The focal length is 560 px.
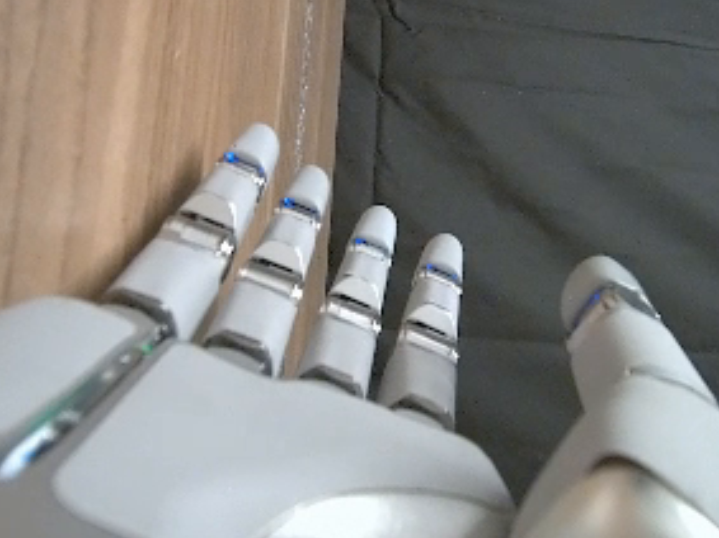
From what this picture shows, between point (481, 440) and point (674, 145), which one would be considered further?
point (674, 145)

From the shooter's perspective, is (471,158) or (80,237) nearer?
(80,237)

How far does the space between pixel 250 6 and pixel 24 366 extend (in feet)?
0.69

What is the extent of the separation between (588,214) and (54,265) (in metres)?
0.65

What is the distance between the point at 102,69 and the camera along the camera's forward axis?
12.4 centimetres

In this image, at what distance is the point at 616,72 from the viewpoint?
70.0 centimetres

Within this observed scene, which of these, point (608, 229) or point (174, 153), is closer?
point (174, 153)

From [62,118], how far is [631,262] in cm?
66.5

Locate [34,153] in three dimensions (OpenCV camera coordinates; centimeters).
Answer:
(-5.9, -2.0, 10.2)

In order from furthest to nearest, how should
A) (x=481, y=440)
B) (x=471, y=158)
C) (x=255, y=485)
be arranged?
(x=471, y=158), (x=481, y=440), (x=255, y=485)

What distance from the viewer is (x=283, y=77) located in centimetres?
32.3

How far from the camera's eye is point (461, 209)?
66.0cm

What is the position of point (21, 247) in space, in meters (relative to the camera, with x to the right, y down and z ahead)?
(-0.060, -0.004, 0.100)

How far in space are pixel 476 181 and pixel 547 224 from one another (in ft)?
0.31

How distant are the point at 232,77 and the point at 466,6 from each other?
57.4cm

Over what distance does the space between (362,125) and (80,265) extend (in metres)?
0.58

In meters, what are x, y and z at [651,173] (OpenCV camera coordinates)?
(0.356, -0.108, 0.678)

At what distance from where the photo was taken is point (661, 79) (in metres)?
0.70

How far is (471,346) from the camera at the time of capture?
0.63 m

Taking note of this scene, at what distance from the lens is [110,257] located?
132 mm

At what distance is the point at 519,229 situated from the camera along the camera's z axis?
0.66 metres

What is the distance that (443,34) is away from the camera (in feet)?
2.29

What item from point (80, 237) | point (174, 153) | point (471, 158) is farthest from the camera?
point (471, 158)
